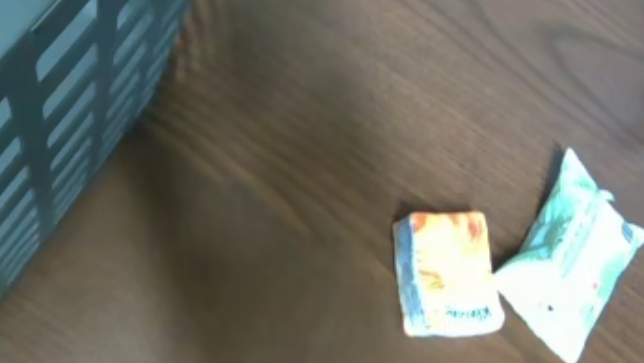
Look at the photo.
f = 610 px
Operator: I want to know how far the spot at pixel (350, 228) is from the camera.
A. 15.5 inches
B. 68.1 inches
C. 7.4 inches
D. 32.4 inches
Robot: A
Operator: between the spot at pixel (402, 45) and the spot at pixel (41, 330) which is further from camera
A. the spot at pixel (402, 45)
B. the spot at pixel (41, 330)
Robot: A
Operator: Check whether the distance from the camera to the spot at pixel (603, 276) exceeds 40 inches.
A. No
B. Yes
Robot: A
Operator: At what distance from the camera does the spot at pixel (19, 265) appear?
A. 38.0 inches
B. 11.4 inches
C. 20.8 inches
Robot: B
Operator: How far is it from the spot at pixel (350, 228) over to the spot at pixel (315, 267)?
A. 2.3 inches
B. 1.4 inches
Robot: B
